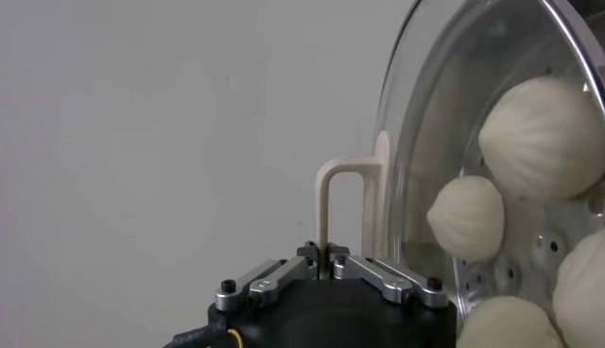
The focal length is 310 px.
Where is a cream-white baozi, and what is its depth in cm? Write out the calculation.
Location: (465, 217)
Edge pixels: (466, 177), (466, 259)
Size in pixels = 259 - 177 = 82 px
Actual size ≈ 7.5 cm
Distance = focal length · actual size / size in pixels = 310 · 7.5 / 82 = 28.4 cm
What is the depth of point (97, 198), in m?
0.530
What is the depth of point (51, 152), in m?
0.524
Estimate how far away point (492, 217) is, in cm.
26.0
